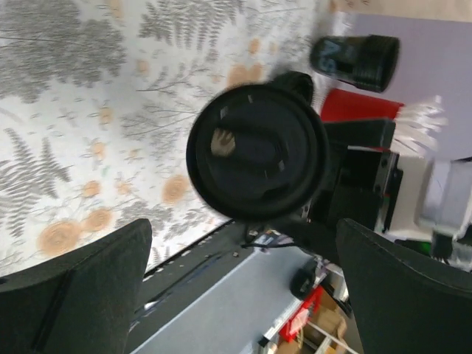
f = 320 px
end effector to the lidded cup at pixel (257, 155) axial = 4.5 centimetres
